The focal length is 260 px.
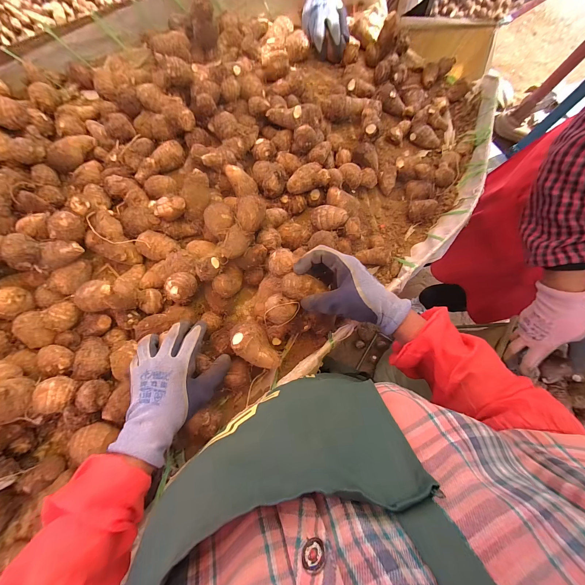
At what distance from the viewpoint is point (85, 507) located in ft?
0.79

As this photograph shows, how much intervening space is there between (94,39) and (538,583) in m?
0.95

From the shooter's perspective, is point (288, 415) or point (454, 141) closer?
point (288, 415)

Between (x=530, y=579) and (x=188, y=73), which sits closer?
(x=530, y=579)

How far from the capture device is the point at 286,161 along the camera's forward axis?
1.610ft

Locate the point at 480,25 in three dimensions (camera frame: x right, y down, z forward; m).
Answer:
(0.580, -0.825, 0.806)

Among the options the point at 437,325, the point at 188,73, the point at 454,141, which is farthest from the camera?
the point at 454,141

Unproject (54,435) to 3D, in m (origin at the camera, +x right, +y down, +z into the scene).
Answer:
(-0.357, 0.215, 0.391)

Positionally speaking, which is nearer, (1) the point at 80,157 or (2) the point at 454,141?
(1) the point at 80,157

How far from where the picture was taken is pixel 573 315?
420mm

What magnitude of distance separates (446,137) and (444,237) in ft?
1.11

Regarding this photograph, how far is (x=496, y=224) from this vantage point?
651 millimetres

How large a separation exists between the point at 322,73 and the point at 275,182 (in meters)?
0.41

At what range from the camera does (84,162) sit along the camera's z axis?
506 mm

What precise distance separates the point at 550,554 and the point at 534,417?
0.571ft

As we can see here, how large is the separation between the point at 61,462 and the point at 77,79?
2.367 feet

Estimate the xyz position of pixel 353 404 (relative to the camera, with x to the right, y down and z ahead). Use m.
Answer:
(0.054, 0.100, 0.233)

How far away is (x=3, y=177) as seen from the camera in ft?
1.33

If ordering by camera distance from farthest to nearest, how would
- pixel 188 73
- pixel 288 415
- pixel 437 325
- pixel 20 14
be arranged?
pixel 20 14, pixel 188 73, pixel 437 325, pixel 288 415

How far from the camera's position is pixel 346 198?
1.561 ft

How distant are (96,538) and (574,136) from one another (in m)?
0.73

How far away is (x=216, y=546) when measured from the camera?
0.529 ft

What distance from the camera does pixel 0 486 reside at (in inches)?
12.84
